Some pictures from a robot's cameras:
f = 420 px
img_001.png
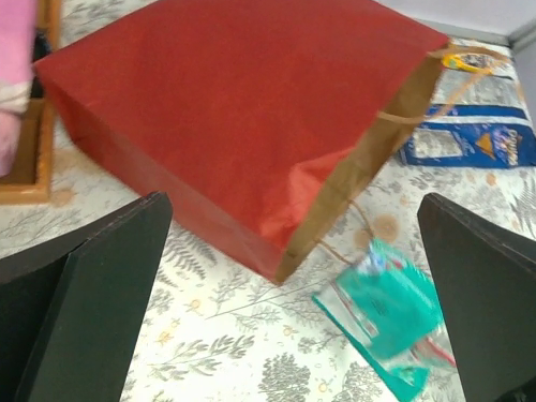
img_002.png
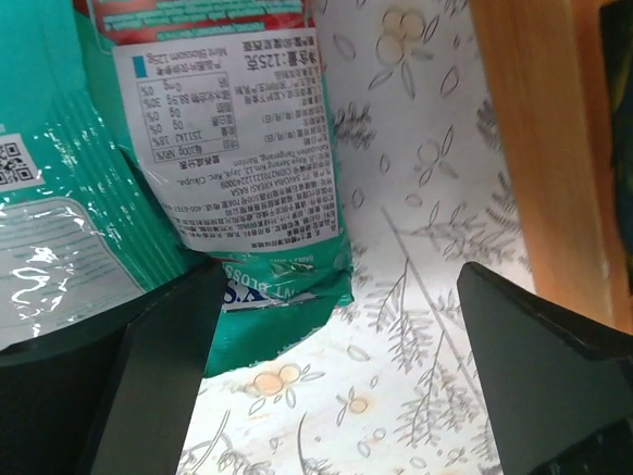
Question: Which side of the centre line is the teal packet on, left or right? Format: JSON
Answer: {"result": "left"}

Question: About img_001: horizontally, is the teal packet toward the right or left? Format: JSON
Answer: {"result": "right"}

